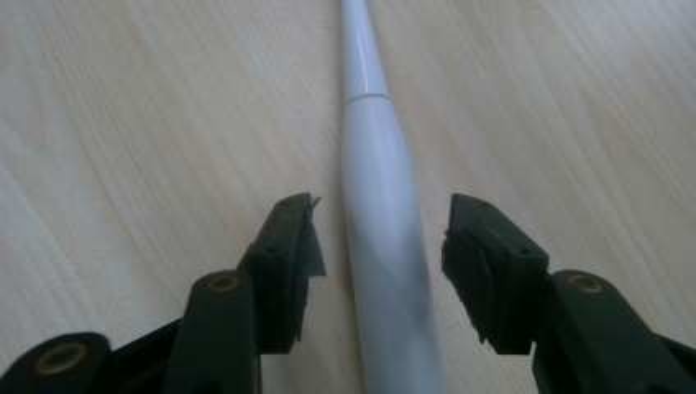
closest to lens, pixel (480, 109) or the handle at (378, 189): the handle at (378, 189)
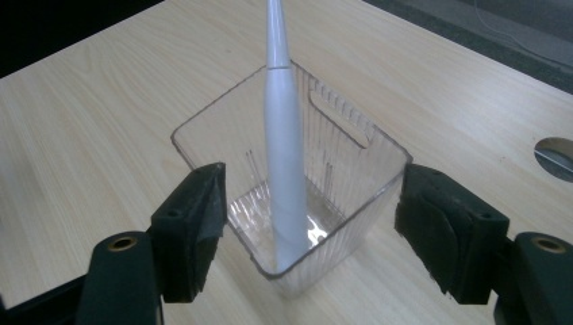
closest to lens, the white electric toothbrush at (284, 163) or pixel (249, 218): the white electric toothbrush at (284, 163)
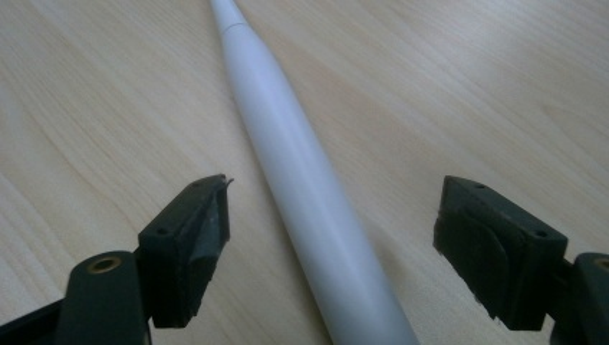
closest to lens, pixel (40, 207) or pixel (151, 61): pixel (40, 207)
